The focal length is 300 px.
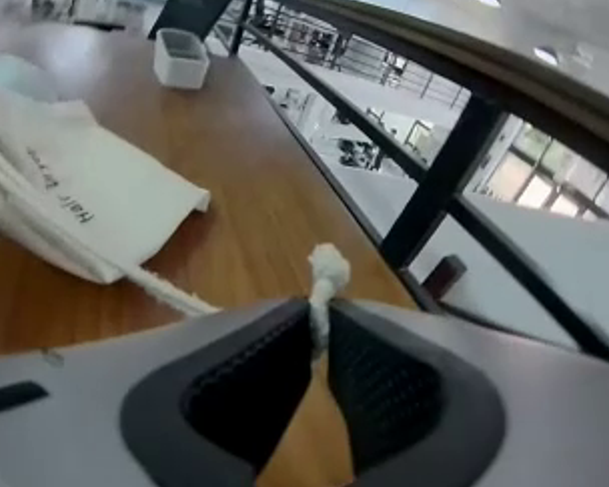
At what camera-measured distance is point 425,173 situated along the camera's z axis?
46.4 centimetres

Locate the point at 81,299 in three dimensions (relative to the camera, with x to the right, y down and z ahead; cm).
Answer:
(-16.6, 5.1, 20.9)

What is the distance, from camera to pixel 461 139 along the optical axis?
400mm

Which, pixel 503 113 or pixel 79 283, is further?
pixel 503 113

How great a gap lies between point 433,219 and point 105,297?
44.8cm

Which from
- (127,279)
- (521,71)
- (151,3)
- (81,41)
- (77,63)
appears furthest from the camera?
(151,3)

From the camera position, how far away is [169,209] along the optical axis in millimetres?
290

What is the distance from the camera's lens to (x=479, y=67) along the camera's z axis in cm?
32.4

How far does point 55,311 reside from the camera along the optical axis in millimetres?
194

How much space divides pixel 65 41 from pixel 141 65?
217 millimetres

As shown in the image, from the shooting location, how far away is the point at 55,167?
25.6cm

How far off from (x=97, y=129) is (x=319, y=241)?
301 millimetres

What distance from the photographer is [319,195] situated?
0.425 meters

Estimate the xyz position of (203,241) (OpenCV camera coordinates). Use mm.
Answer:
(-99, 1, 295)

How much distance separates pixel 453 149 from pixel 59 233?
494 millimetres

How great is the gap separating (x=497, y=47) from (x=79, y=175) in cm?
53.1

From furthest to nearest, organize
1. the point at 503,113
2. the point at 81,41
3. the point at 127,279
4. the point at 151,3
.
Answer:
the point at 151,3, the point at 81,41, the point at 503,113, the point at 127,279

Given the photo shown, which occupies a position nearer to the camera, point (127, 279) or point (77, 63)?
point (127, 279)

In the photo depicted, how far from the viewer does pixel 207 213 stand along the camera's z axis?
0.322m

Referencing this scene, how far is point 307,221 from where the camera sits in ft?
1.225

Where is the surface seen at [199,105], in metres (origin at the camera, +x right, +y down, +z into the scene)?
(-0.199, -0.245, 0.499)

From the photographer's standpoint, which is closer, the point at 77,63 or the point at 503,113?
the point at 503,113

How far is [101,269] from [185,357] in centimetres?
19.7
